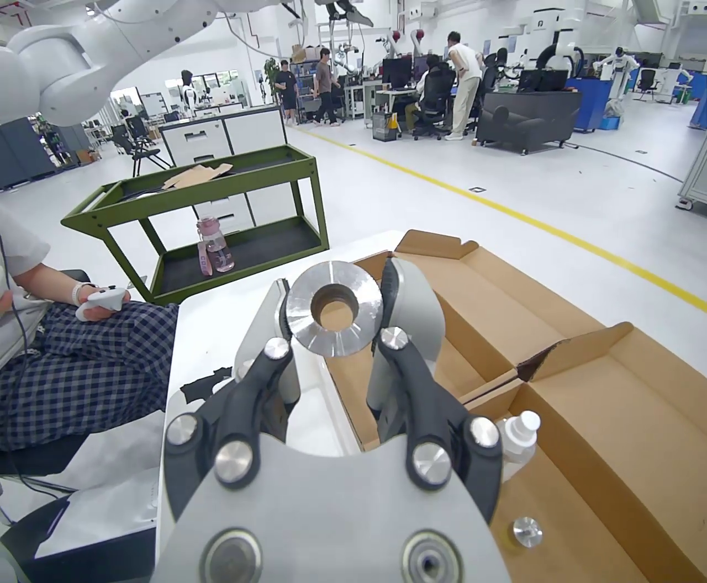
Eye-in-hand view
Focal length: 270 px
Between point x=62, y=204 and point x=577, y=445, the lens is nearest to point x=577, y=445.
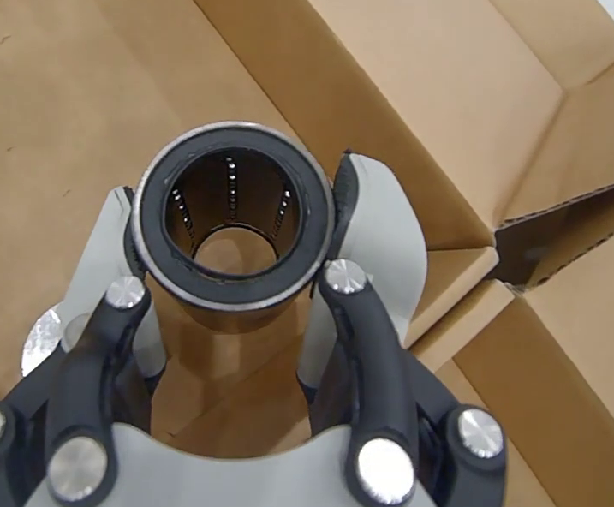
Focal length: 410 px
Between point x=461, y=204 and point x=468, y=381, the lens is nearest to point x=461, y=204.
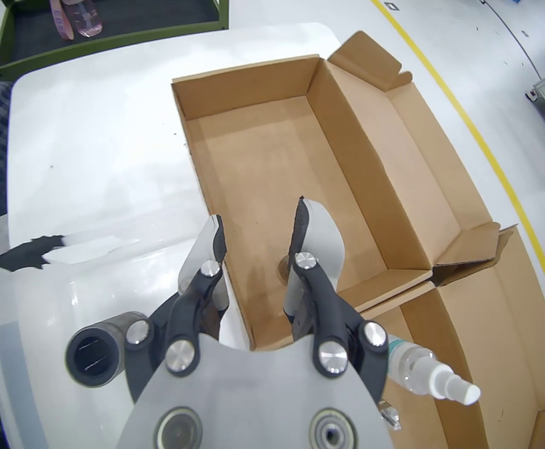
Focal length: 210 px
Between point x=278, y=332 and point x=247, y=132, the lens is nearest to point x=278, y=332.
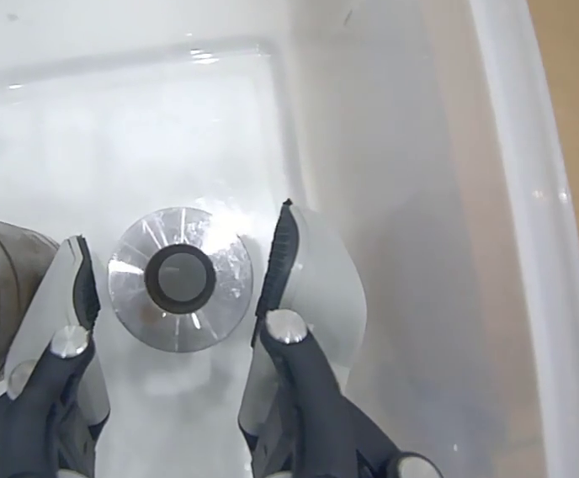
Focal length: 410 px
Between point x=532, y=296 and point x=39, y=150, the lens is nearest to point x=532, y=296.
